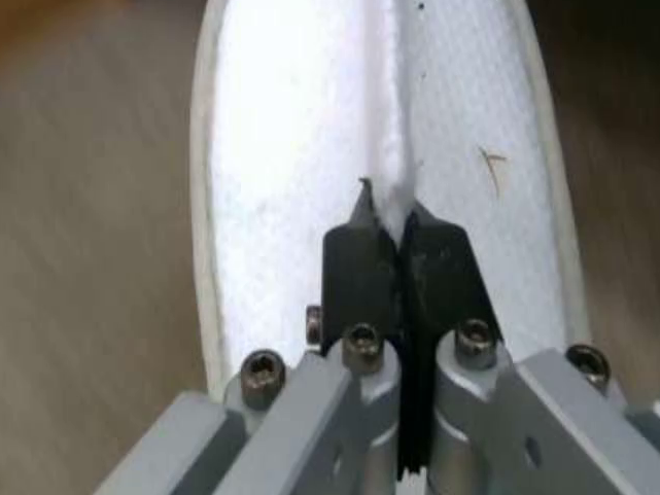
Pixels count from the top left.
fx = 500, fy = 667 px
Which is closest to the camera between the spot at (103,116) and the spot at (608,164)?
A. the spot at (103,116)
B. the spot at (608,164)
B.
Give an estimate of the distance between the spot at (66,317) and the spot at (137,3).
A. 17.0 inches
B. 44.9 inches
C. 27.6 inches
A.
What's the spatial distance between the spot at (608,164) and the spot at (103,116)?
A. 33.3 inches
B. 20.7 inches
B.
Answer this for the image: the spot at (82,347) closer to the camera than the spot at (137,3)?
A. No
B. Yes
B.
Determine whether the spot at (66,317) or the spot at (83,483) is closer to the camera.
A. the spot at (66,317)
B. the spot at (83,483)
B.
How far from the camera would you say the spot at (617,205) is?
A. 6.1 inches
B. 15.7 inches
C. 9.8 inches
B.
